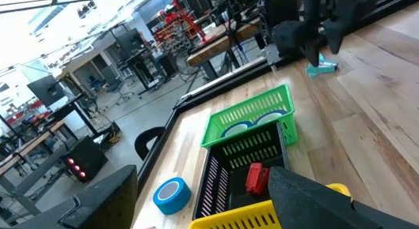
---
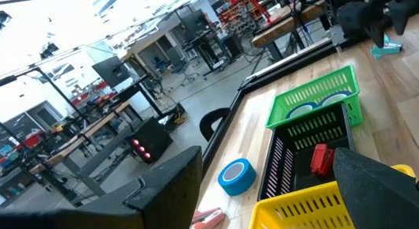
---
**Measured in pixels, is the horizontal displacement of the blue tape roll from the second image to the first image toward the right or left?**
left

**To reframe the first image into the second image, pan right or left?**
left

